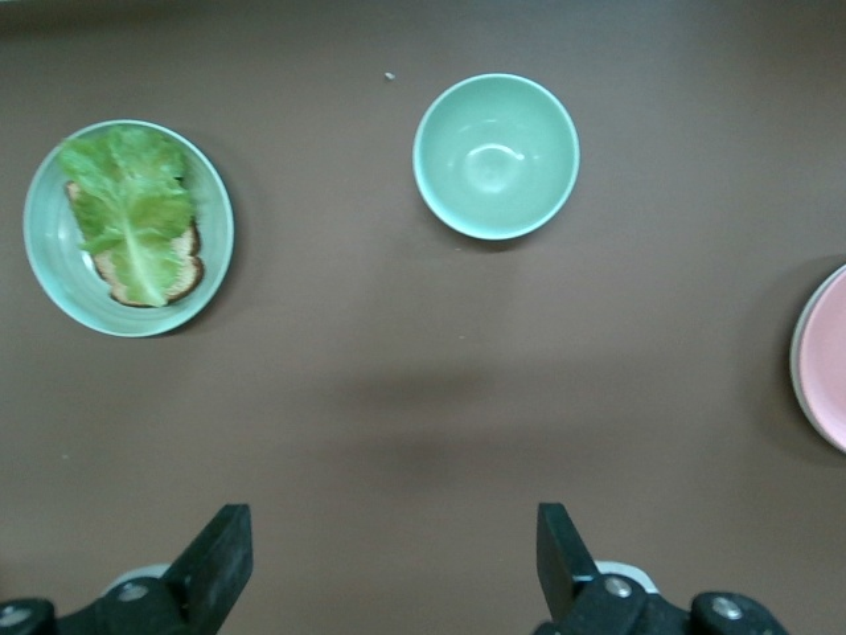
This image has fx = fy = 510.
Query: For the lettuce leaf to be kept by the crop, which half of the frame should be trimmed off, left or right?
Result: Right.
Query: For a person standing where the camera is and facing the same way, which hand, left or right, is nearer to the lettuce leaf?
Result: Left.
